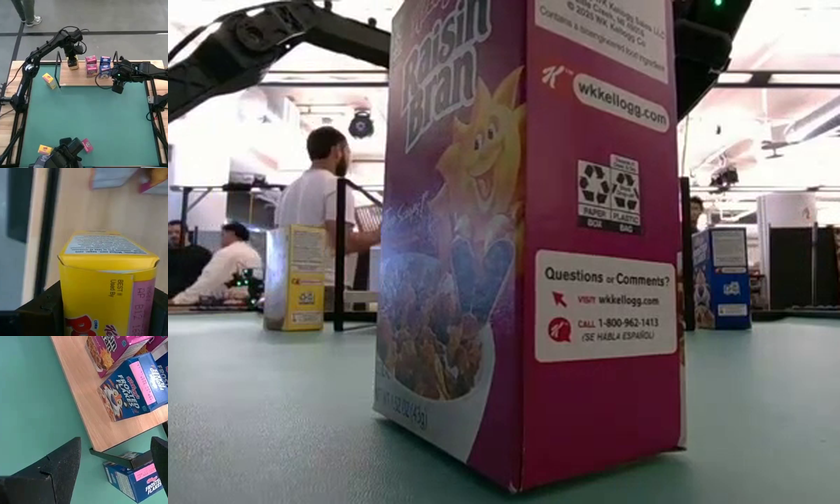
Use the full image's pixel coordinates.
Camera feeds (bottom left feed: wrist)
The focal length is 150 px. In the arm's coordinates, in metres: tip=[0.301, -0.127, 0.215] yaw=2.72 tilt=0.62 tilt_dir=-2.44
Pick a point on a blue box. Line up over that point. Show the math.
Blue box: pixel (134, 478)
Where the gripper would land: (80, 448)
Offset right in the picture: about 0.067 m
Offset up in the picture: about -0.044 m
Picture right, in the arm's axes = (cos(yaw), sin(yaw)) = (cos(2.72), sin(2.72)) = (-0.912, 0.409)
Picture up, in the arm's axes = (-sin(yaw), cos(yaw)) = (-0.409, -0.912)
Move = offset right * picture right + offset up * picture up = 0.067 * (-0.912, 0.409) + (-0.044) * (-0.409, -0.912) = (-0.043, 0.068) m
New position = tip + move = (0.301, -0.127) + (-0.043, 0.068) = (0.258, -0.059) m
Length of the move = sqrt((-0.043)^2 + 0.068^2) = 0.080 m
Already lined up (within 0.02 m)? 0.080 >= 0.02, so no
